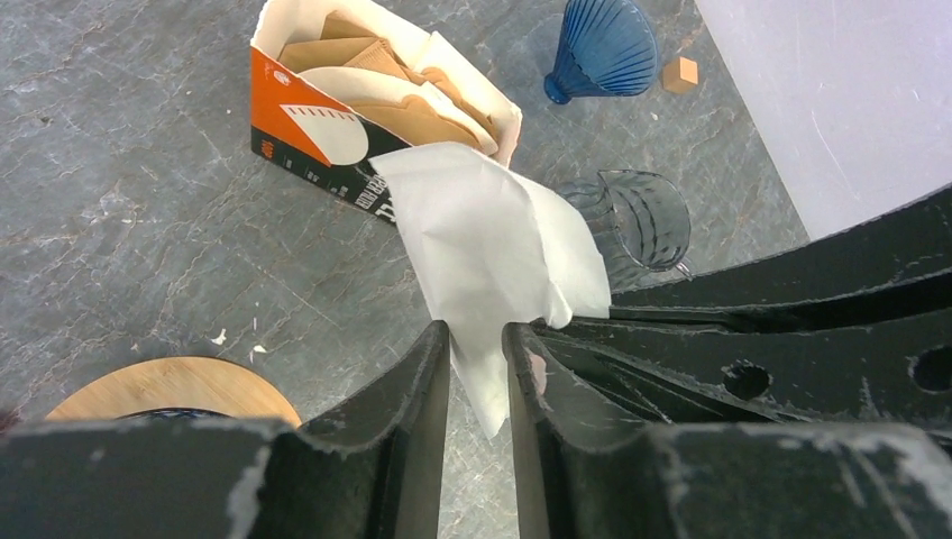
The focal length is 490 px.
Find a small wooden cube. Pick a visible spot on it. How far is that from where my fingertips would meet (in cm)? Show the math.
Where the fingertips would meet: pixel (477, 332), depth ≈ 14.9 cm
Small wooden cube: pixel (679, 75), depth ≈ 49.9 cm
Ahead = object depth - fingertip depth = 49.9 - 14.9 = 35.0 cm
Right of the fingertips ≈ 20.5 cm
Down from the fingertips ≈ -22.0 cm
Straight-line distance = √(ahead² + right² + down²) = √(35.0² + 20.5² + (-22.0)²) = 46.1 cm
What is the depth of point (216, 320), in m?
0.315
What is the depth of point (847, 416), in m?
0.084
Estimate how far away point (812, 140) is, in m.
0.577
